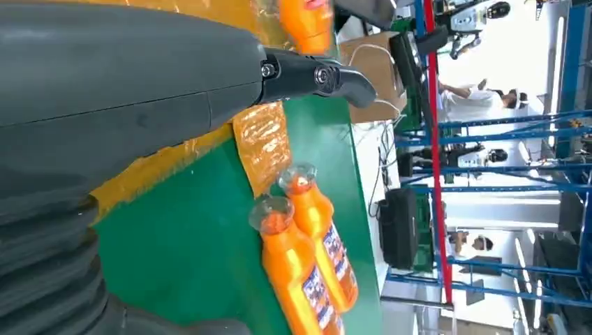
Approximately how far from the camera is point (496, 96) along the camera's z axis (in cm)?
284.1
